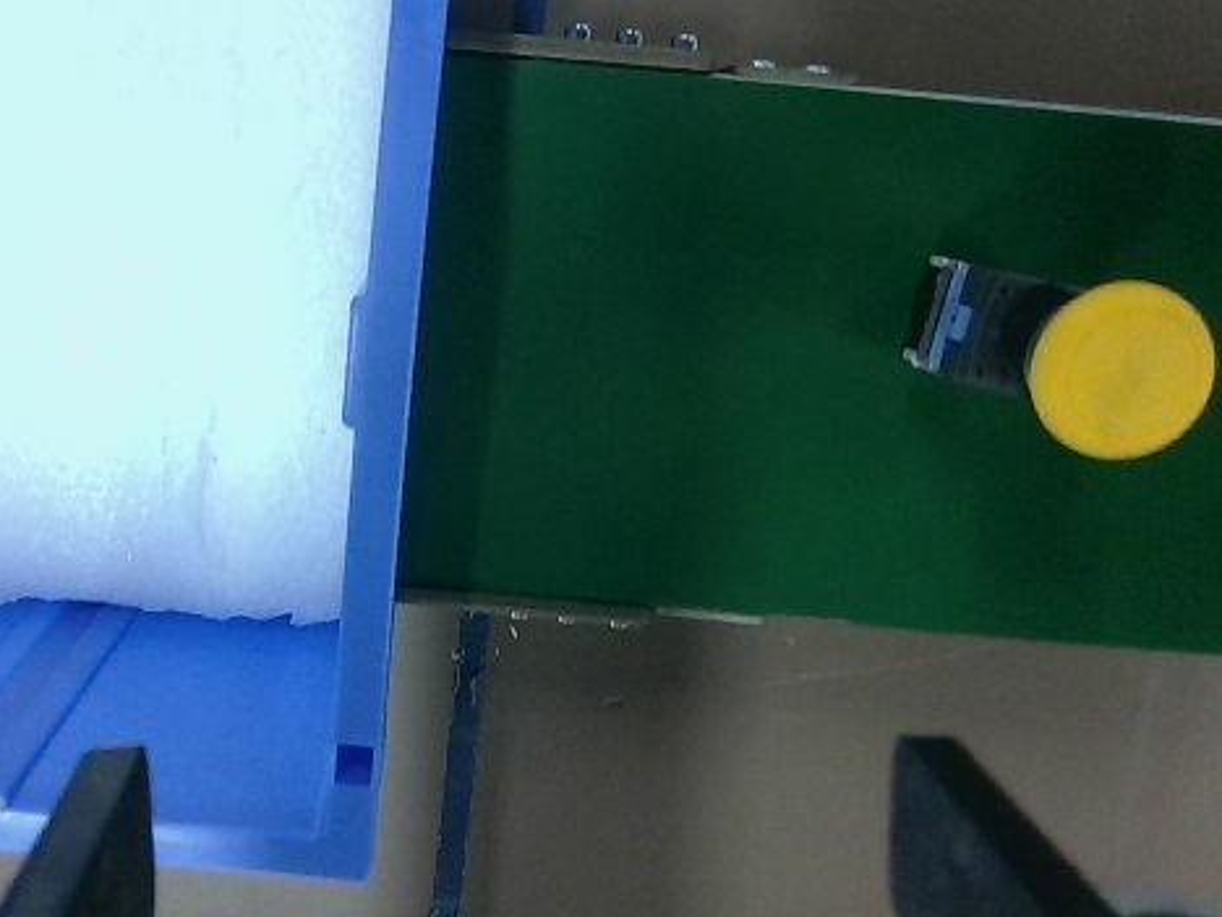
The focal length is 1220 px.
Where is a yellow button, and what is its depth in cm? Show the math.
Location: (1121, 377)
Edge pixels: (1056, 437), (1189, 304)
Apparent size = √((1189 − 1056)² + (437 − 304)²) = 188 px
Real size ≈ 4.1 cm
Distance from the camera = focal length × real size / apparent size = 1220 × 4.1 / 188 = 26.6 cm
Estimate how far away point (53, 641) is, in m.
0.373
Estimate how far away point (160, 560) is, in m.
0.389
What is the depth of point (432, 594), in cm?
35.3
